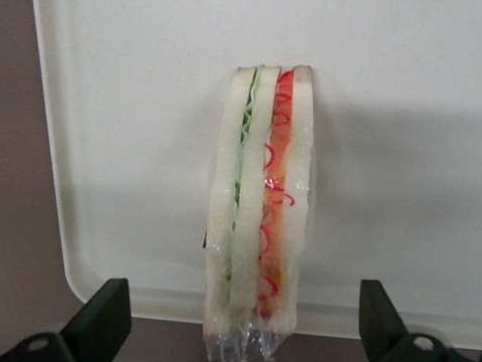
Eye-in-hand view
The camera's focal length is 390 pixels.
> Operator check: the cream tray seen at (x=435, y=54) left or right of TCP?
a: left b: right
b
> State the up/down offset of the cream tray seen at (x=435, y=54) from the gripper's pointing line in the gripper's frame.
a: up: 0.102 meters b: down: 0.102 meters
a
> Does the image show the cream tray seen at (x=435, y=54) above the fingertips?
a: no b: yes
b
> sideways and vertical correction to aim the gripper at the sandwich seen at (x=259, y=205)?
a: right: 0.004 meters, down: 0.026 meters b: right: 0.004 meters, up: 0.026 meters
b
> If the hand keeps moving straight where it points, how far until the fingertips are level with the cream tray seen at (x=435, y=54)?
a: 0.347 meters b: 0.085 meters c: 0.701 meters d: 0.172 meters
b
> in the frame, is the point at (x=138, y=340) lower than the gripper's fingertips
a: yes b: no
a
